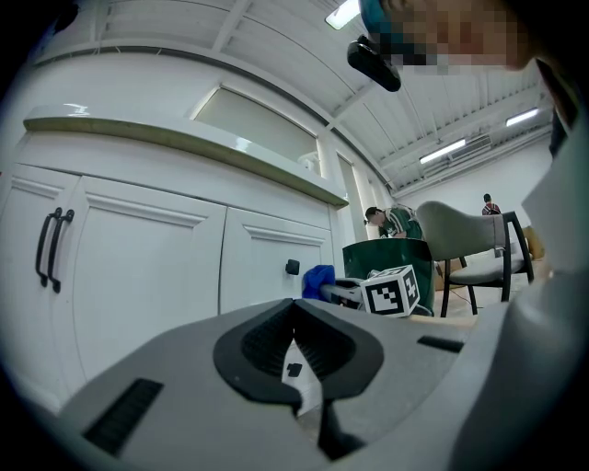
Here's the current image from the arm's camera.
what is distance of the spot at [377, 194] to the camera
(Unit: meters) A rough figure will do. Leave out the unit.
2.9
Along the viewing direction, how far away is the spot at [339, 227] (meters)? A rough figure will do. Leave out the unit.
0.4
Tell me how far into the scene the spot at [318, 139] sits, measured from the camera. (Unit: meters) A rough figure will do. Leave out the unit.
2.0
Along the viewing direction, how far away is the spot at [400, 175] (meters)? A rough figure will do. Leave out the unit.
2.9
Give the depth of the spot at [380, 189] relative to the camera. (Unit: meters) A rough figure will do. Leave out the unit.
2.9
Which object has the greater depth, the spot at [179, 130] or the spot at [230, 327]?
spot at [179, 130]
